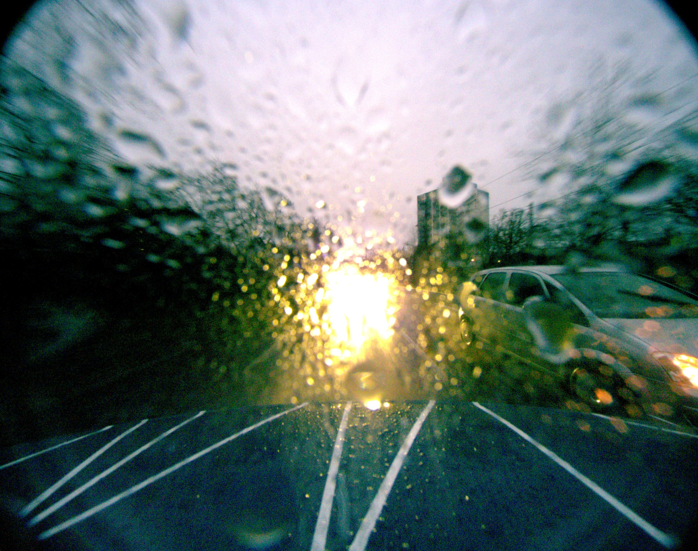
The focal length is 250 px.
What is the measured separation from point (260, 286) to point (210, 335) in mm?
10249

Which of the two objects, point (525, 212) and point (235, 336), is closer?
point (235, 336)

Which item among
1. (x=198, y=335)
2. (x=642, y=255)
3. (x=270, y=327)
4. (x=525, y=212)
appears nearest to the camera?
(x=198, y=335)

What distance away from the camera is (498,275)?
45.2m

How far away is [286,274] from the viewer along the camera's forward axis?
26686 mm

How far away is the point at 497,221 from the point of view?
4177 centimetres

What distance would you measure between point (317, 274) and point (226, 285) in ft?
106

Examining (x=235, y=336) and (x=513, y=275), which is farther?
(x=513, y=275)

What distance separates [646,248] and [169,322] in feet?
153

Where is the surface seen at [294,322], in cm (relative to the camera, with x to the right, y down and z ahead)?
(-204, 161, 887)

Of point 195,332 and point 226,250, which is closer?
point 195,332

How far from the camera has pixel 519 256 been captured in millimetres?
46898

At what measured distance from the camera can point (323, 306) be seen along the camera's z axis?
13.3 meters

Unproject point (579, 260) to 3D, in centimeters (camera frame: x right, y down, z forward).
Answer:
(2923, -227, 3127)

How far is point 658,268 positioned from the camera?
2486cm

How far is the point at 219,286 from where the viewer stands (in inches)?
459

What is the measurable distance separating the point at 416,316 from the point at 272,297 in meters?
9.65

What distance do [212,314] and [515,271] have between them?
4876 centimetres

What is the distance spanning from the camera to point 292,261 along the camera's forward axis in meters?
24.9

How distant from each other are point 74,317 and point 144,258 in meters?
9.14

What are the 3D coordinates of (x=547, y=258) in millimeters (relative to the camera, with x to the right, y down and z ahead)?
(31052, -3181, 38602)

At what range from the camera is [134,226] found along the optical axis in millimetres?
10374

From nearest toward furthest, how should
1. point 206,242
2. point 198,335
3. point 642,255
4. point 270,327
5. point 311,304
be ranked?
point 198,335 < point 270,327 < point 311,304 < point 206,242 < point 642,255
